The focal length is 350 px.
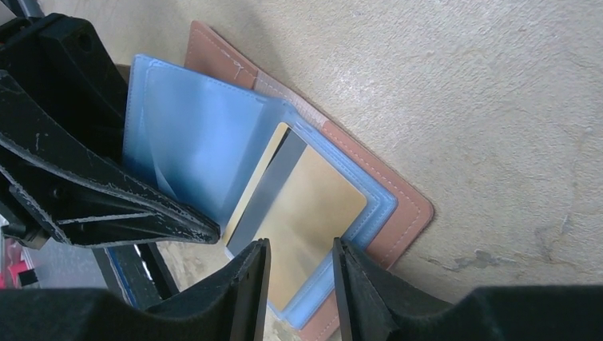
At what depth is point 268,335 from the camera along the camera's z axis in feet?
0.708

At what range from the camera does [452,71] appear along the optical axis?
0.377ft

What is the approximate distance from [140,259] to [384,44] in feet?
0.981

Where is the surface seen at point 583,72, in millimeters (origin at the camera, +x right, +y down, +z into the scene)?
(77, -27, 93)

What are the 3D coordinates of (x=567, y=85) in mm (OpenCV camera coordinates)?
(75, -24, 95)

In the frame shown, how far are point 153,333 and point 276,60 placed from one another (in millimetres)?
143

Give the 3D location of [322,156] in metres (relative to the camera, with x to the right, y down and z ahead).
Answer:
(0.009, -0.006, 0.151)

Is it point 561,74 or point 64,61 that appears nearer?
point 561,74

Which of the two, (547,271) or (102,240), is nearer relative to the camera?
(547,271)

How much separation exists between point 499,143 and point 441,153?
1.9cm

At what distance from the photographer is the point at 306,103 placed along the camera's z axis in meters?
0.159

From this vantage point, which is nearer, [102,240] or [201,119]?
[201,119]

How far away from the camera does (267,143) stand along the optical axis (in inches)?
6.52

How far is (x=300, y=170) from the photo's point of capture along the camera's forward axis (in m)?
0.158

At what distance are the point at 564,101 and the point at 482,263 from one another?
0.059 meters

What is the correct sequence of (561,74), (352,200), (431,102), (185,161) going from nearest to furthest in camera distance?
(561,74)
(431,102)
(352,200)
(185,161)

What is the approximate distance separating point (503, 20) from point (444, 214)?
0.066 m

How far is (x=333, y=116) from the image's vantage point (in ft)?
0.495

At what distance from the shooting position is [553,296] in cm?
3.3

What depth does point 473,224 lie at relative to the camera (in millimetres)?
120

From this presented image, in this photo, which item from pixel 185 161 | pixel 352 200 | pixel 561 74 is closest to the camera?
pixel 561 74

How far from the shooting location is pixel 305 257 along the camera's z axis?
166 mm

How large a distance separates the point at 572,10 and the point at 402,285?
0.286 ft
